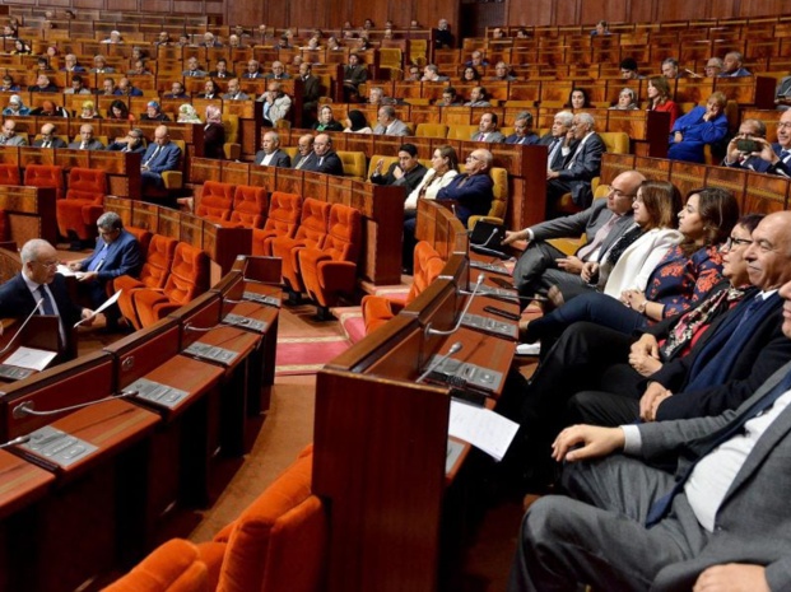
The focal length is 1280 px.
Question: depth of the suit jacket at (740,372)
No need to be exact.
Answer: Roughly 3.8 meters from the viewpoint.

Question: I'm trying to figure out if the paper on desk at (482,428) or the point at (586,405) is closer to the camera. Which?
Answer: The paper on desk at (482,428), I think.

Question: What's the camera depth reading for the microphone at (57,411)? No need to be exact.
Answer: Estimated at 4.1 meters.

Question: Depth estimate for the point at (103,371), please. No need to be exact.
Answer: Somewhere near 4.3 meters.

Question: Looking at this photo, what's the depth of the point at (114,479)? No need to be exact.
Answer: Roughly 4.2 meters from the viewpoint.

Question: How far away from the viewer does the point at (520,453) sit? No need to be exact.
Answer: I'd say 4.5 meters.

Question: Between the microphone at (57,411) and the paper on desk at (482,428), how far is it? No need to be exact.
Answer: About 1.4 meters.

